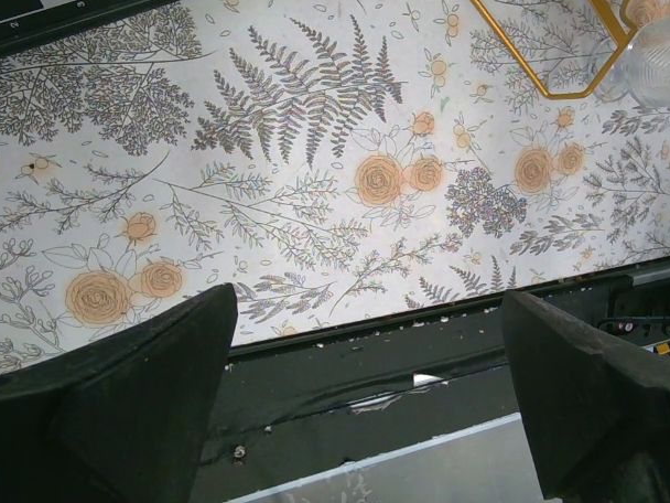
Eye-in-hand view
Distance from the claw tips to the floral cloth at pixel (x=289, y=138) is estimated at 22.0 cm.
